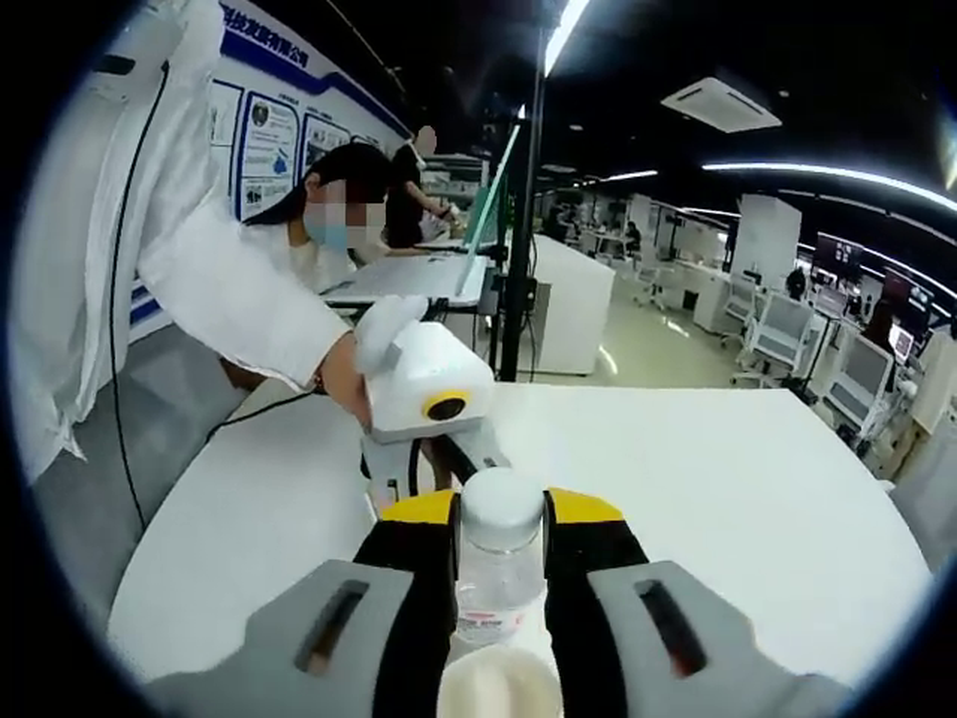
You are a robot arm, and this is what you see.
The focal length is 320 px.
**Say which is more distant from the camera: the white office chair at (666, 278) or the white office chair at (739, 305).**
The white office chair at (666, 278)

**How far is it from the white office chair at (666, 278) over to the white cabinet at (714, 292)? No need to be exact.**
Around 98 cm

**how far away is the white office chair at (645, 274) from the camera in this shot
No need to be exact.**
Around 430 cm

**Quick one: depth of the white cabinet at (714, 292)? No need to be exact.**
Around 321 cm

